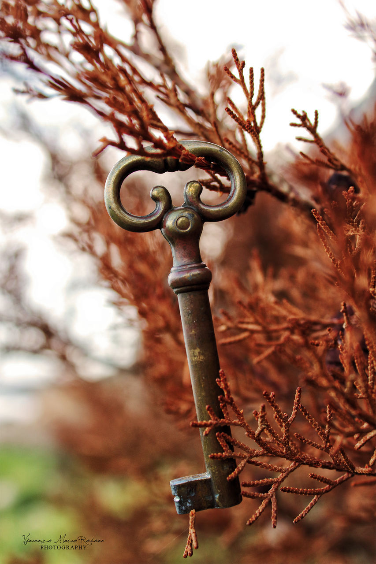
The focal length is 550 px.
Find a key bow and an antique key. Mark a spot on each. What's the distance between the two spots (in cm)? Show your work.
Key bow: pixel (164, 193), depth ~ 11.3 cm
Antique key: pixel (189, 301), depth ~ 11.1 cm
Gap in the image plane ~ 2.3 cm
Depth gap = 11.3 - 11.1 = 0.2 cm
Distance = sqrt(gap in the image plane**2 + depth gap**2) = sqrt(2.3**2 + 0.2**2) = 2.3 cm
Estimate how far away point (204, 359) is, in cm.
11.0
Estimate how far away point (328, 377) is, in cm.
12.3
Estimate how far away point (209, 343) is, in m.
0.111
